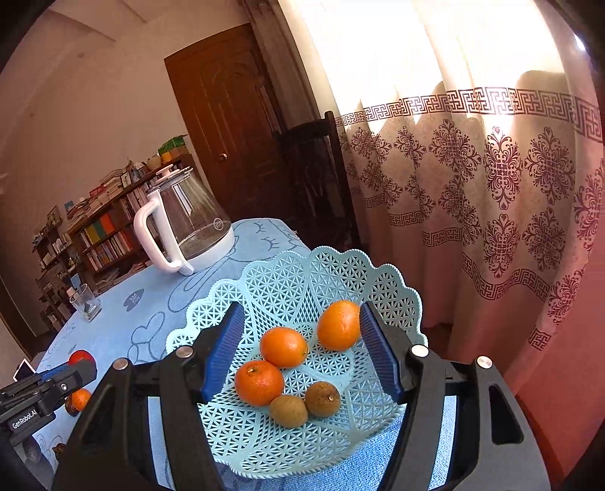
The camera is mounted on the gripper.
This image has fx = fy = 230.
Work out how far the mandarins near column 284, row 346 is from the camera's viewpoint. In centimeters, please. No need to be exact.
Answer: 17cm
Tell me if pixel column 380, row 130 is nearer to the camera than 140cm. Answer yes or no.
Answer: yes
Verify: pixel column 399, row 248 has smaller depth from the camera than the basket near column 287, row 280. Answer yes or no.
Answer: no
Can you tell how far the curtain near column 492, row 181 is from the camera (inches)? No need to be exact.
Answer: 12in
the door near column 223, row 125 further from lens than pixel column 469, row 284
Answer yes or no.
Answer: yes
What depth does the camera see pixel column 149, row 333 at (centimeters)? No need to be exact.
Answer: 28cm
